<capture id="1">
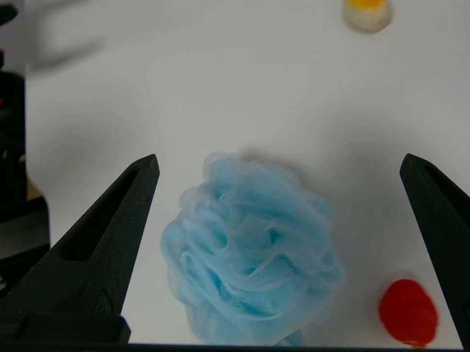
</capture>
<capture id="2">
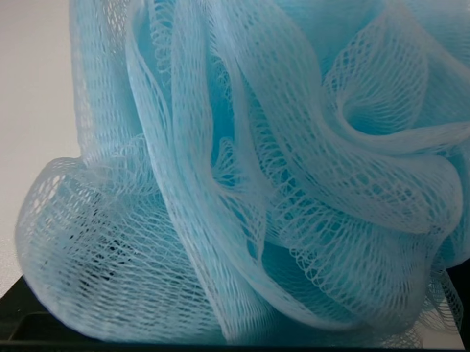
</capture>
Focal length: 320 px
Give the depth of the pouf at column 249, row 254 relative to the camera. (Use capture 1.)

About 8.4 inches

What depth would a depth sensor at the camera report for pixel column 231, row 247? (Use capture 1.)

About 8.4 inches

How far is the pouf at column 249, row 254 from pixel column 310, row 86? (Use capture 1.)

About 9.6 inches

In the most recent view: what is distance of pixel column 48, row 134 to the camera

About 7.4 inches

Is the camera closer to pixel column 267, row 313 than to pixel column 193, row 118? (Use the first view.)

Yes

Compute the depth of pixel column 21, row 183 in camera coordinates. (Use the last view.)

About 7.1 inches

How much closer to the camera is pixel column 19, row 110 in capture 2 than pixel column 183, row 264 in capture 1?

1.7 inches

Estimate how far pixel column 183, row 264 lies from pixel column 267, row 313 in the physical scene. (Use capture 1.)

About 2.8 inches

